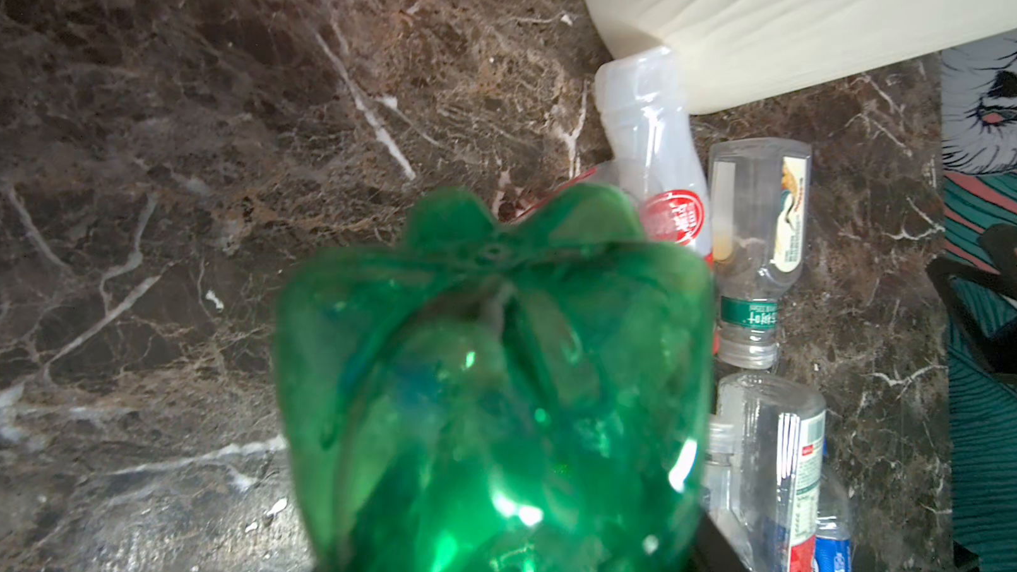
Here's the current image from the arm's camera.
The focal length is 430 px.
Prompt: Camera distance of the white cap @ [641, 79]?
Response: 0.25m

Prompt: What is the true length of the white cap @ [641, 79], not its size in pixels?
Response: 0.05m

